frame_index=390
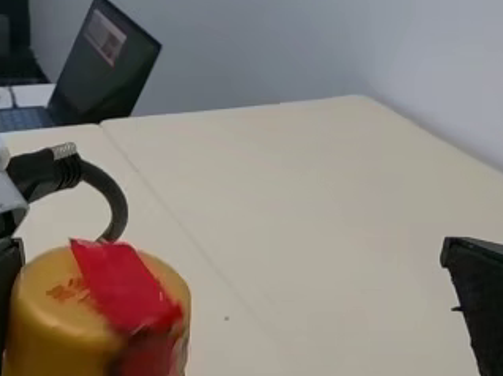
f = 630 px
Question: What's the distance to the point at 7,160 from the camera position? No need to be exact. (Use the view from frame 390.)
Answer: 12 cm

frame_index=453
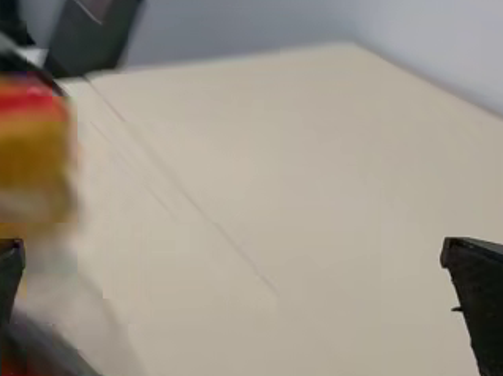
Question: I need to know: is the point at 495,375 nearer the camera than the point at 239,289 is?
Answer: Yes

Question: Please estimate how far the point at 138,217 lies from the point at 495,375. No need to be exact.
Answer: 40 cm

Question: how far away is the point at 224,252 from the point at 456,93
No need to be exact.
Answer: 43 cm

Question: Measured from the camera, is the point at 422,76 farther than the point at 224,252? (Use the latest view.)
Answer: Yes

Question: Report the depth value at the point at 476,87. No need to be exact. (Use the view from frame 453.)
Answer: 73 cm

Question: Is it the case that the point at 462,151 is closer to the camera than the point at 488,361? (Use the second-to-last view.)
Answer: No

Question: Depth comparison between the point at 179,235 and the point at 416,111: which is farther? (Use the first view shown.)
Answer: The point at 416,111

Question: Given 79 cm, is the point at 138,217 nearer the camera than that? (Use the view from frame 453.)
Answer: Yes

